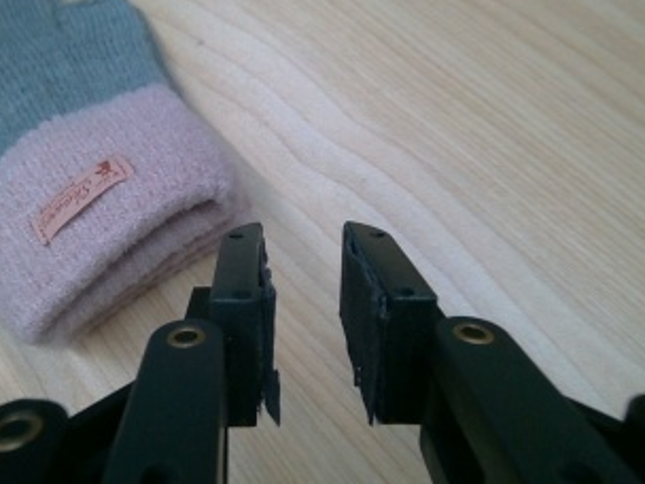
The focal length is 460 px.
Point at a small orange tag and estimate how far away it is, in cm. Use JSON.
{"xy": [111, 170], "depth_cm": 14.2}
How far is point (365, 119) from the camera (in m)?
0.179
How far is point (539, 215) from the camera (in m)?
0.164
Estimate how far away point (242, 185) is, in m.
0.170
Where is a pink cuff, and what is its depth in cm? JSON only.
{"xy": [153, 223], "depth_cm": 13.7}
